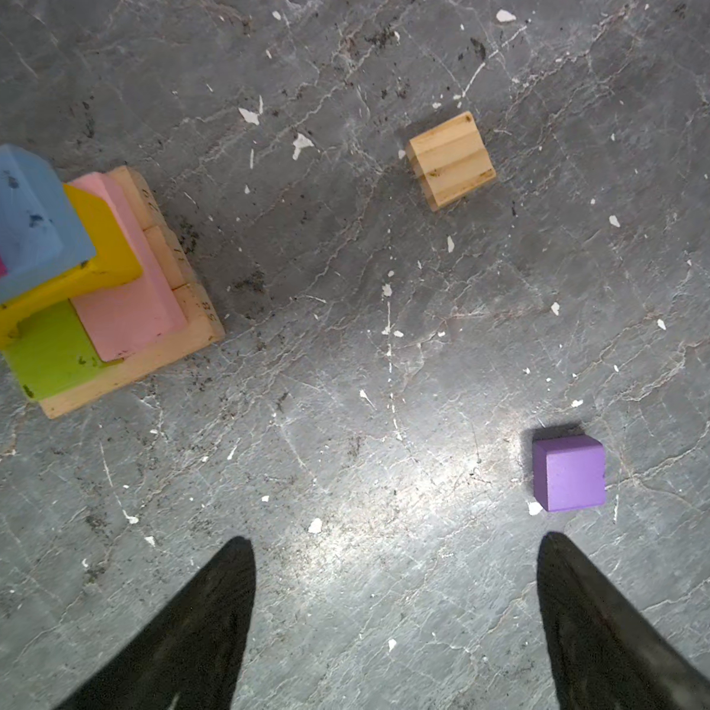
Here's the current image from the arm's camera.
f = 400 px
Input: Hit the blue block located at x=13, y=188 sideways toward the farthest side edge of the frame. Which way is that, right or left?
Output: right
Input: When passing the tan cube located at x=447, y=154 over to the blue block located at x=13, y=188, does the object travel leftward in the photo?
Output: yes
Input: If crop_x is updated from the purple cube located at x=565, y=460's center x to the tan cube located at x=447, y=154's center x, does the crop move toward the right or left?
Output: left
Input: Which side of the photo, top or bottom, should a crop start from so that the purple cube located at x=565, y=460 disappears before the blue block located at x=13, y=188?
Output: bottom
